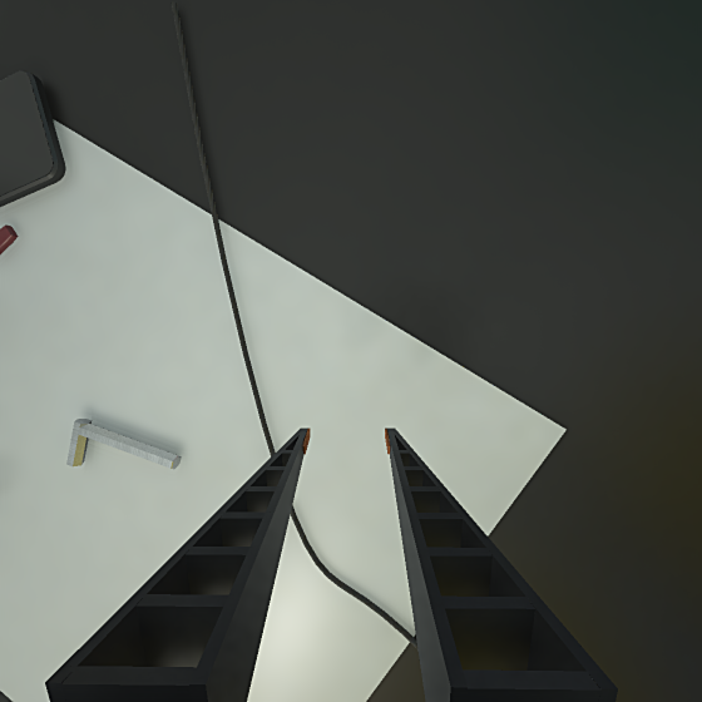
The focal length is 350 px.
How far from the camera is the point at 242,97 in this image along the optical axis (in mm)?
212

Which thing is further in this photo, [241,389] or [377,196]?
[241,389]

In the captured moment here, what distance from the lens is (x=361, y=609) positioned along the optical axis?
0.717 feet

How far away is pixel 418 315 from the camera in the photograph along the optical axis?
20.2cm

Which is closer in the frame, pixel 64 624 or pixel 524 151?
pixel 524 151

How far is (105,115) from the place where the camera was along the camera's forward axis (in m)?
0.229

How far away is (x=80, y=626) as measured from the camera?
0.258 m

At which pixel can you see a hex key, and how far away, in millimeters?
(115,440), 232 millimeters

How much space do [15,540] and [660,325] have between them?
0.445m

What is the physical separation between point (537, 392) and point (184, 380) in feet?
0.700

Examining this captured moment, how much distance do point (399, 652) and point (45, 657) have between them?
0.882 feet

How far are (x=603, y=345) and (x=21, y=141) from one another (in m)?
0.376

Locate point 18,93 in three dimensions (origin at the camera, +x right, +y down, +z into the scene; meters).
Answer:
(-0.216, -0.167, 0.229)

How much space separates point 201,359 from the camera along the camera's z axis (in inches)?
8.93

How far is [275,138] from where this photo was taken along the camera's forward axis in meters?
0.210

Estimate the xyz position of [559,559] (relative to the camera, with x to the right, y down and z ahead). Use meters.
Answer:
(0.116, 0.116, 0.197)

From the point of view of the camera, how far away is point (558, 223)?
18.6 cm
